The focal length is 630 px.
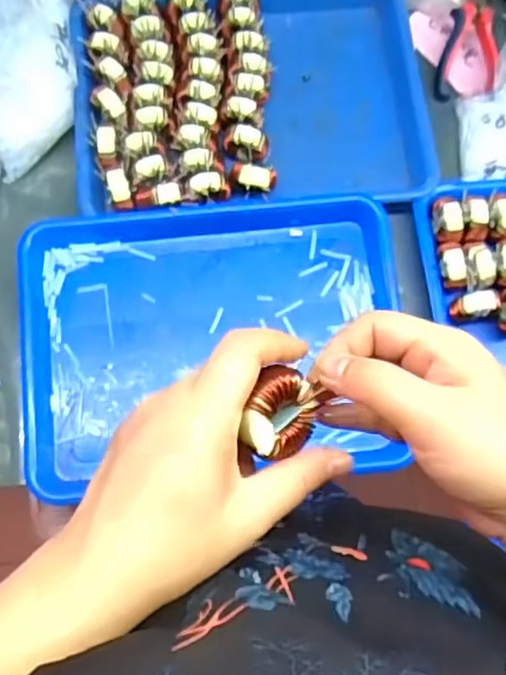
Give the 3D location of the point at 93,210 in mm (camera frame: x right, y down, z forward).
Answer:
(-145, -115, 574)

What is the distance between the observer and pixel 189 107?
581 millimetres

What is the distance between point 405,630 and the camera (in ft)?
0.76

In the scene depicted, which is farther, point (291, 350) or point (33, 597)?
point (291, 350)

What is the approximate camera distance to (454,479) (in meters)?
0.26

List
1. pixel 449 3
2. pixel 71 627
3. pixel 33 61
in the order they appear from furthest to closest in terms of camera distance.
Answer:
pixel 449 3, pixel 33 61, pixel 71 627

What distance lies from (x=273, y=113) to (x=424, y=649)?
0.54 meters

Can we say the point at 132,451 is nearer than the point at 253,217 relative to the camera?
Yes

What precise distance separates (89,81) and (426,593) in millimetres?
526

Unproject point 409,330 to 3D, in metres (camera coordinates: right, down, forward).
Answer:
(0.072, -0.003, 0.293)

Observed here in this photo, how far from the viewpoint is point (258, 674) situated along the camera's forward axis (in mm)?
198

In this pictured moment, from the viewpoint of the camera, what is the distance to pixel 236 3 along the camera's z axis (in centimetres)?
60.8

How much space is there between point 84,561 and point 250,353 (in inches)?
4.31

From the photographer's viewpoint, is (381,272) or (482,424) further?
(381,272)

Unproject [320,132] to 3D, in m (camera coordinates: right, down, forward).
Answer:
(0.066, -0.202, 0.633)

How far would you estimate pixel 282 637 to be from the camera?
216 mm

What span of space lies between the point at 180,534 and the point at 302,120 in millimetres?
487

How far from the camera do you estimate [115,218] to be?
1.876 ft

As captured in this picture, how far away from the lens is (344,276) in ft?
1.92

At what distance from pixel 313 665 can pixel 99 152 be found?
1.598 feet

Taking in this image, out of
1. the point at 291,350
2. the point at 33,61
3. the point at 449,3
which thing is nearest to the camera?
the point at 291,350

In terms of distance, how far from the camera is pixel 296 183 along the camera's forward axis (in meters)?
0.61

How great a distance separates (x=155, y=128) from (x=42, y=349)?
0.22 metres
